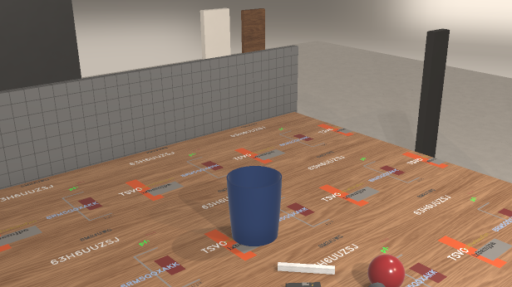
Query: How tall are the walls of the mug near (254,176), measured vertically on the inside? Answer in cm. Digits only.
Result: 10.9
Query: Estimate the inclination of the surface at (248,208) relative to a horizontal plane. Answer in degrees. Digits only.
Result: 87
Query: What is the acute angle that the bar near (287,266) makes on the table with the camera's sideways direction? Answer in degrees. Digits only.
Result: 9
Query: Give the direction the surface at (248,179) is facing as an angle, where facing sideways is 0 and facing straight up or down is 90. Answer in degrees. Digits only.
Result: 2
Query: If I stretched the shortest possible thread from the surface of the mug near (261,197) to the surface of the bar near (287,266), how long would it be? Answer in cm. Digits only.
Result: 7.3
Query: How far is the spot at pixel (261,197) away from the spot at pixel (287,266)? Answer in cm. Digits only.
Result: 12.2
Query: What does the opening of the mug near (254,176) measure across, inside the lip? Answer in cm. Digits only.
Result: 9.2
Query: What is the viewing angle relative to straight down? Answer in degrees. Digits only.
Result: 69
